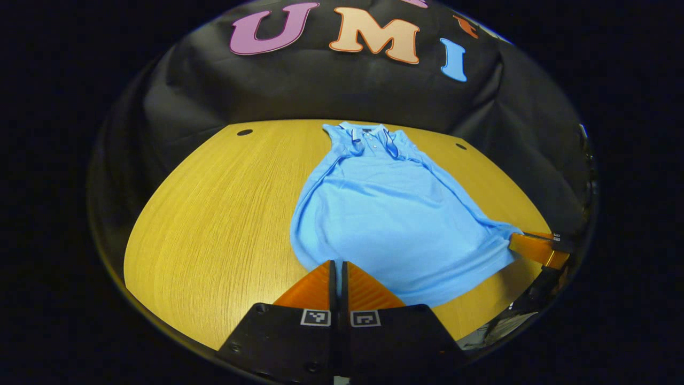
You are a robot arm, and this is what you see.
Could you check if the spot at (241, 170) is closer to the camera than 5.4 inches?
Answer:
no
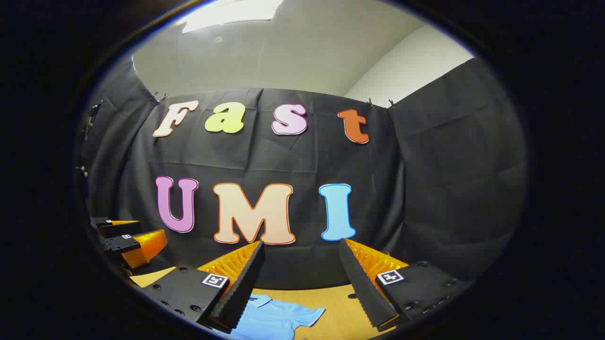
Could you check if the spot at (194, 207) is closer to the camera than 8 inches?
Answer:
no
